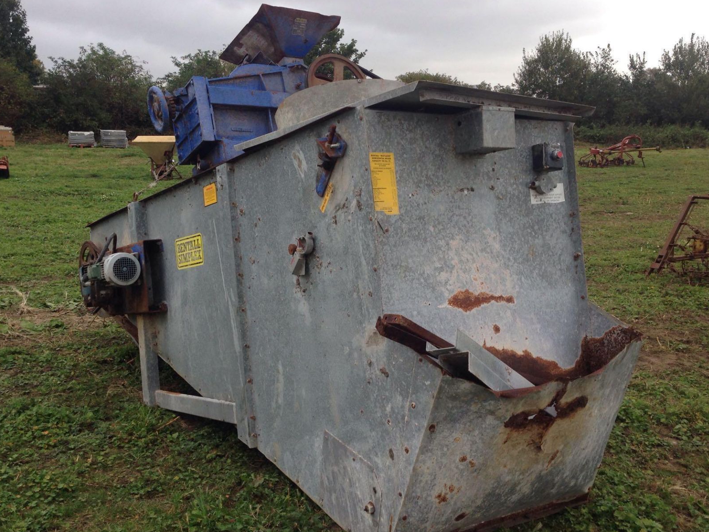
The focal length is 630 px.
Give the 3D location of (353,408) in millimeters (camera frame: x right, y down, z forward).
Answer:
(-4, 571, 2542)

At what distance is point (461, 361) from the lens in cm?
218

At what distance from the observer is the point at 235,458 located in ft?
11.8

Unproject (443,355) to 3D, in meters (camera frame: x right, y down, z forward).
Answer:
(0.30, 0.30, 2.15)

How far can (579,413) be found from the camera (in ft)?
8.32

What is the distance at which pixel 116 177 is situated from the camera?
16.8 metres

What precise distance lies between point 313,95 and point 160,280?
1781 mm

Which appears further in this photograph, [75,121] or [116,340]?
[75,121]

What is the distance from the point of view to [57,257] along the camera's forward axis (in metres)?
8.87

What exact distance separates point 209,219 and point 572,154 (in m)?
1.92

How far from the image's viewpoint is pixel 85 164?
18.9 m

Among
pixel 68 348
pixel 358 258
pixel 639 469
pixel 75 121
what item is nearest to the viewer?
pixel 358 258

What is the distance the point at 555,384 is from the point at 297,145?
1.42 metres

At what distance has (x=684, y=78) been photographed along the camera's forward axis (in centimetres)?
3991

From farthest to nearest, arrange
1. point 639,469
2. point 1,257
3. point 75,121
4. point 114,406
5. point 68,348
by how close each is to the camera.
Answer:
point 75,121
point 1,257
point 68,348
point 114,406
point 639,469

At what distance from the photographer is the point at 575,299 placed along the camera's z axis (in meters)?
2.91

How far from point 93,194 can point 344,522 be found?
13162 millimetres

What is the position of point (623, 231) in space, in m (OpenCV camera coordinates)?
(4.76, -0.61, 11.23)

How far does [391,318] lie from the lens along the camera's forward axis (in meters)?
2.23

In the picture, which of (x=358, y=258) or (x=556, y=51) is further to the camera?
(x=556, y=51)

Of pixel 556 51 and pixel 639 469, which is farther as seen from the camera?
pixel 556 51

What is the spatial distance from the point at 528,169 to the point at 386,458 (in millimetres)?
1396

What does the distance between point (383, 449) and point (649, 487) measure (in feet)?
5.65
